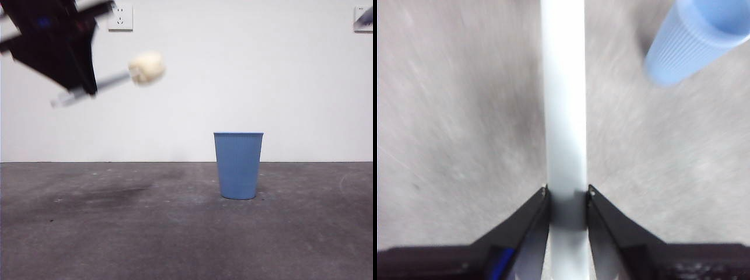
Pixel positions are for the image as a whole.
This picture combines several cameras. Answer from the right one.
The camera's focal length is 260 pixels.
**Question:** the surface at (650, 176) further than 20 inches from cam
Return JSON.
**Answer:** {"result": false}

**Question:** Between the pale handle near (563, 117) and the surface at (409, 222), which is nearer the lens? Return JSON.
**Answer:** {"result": "pale handle near (563, 117)"}

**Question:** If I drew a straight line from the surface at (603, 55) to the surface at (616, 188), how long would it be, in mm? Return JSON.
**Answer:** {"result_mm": 167}

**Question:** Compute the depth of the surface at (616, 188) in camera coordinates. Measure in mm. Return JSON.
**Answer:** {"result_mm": 294}

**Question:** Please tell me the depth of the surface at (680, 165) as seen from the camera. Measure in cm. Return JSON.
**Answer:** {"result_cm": 31.2}

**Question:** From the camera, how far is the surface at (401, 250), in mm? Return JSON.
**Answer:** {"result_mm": 56}

